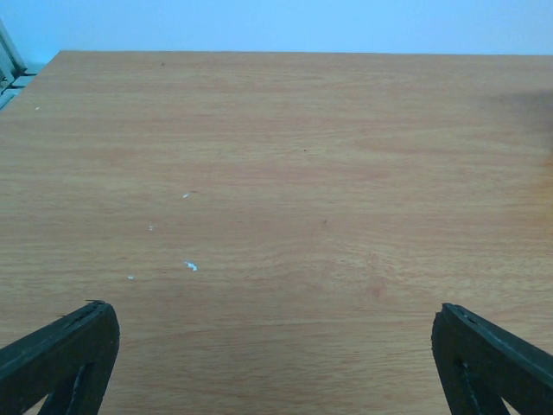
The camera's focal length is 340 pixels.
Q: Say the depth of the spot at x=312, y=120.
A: about 312 millimetres
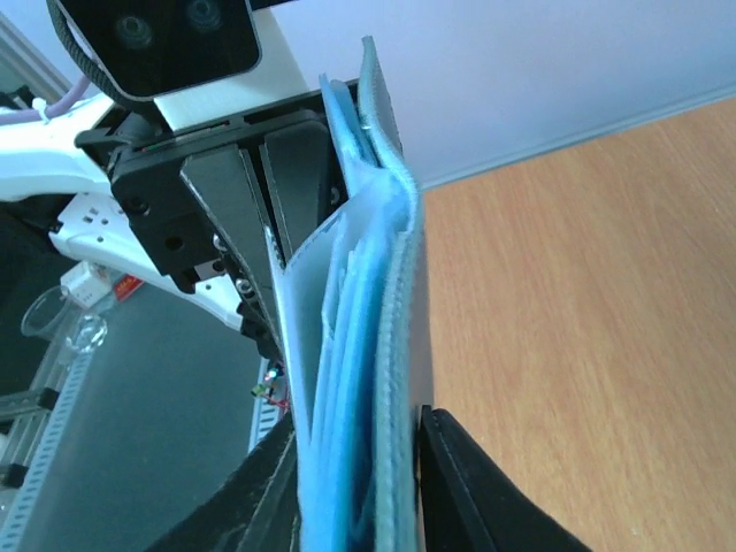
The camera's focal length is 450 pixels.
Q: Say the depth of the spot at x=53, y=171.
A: about 313 millimetres
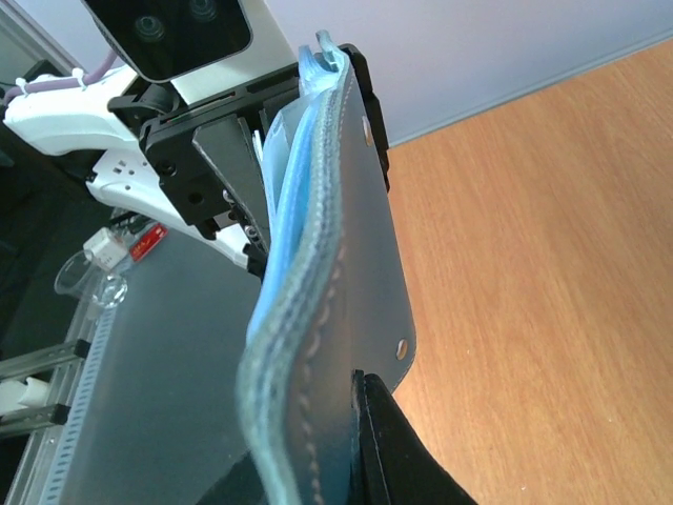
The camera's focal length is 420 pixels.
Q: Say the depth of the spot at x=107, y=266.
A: about 831 millimetres
